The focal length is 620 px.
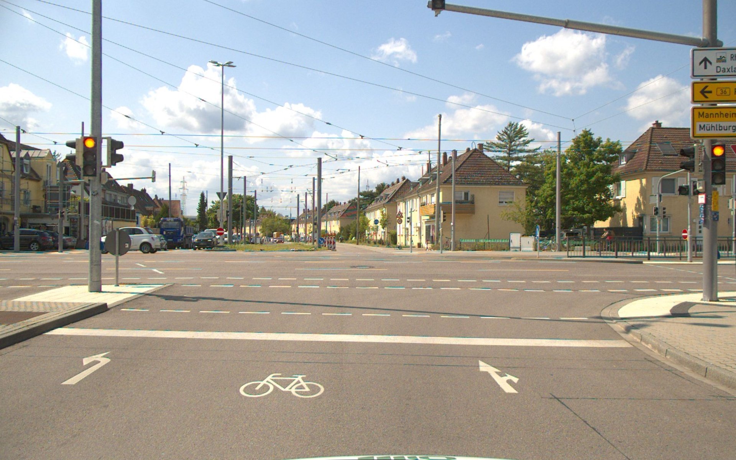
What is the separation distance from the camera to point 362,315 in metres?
10.7

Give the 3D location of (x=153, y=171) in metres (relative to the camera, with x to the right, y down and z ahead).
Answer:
(-17.47, -4.17, 49.13)

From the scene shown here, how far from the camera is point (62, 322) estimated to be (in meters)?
8.90

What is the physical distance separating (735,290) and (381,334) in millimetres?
10770

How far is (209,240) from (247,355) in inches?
2057

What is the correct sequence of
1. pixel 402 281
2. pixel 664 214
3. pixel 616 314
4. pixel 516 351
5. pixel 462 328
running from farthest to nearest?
pixel 664 214, pixel 402 281, pixel 616 314, pixel 462 328, pixel 516 351

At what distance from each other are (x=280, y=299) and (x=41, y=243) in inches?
1718

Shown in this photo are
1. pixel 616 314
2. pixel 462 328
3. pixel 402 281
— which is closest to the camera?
pixel 462 328

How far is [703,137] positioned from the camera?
42.3 feet

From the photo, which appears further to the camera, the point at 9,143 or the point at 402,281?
the point at 9,143

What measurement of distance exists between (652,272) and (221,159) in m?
36.7

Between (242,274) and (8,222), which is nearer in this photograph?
(242,274)

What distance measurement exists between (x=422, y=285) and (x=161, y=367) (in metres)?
9.68

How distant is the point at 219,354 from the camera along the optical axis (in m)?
7.33

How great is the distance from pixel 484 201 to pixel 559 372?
57.7 m

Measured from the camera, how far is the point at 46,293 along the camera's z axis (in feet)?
42.8

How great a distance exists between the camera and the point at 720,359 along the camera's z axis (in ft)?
23.5

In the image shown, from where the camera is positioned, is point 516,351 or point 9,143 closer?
point 516,351

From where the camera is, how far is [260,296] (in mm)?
13193

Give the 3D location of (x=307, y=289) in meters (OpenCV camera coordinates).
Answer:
(-1.55, 1.41, 14.37)

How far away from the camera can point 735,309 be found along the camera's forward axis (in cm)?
1153

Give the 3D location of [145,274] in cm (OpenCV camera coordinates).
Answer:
(-662, 132, 1792)

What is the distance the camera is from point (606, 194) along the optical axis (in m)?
49.6
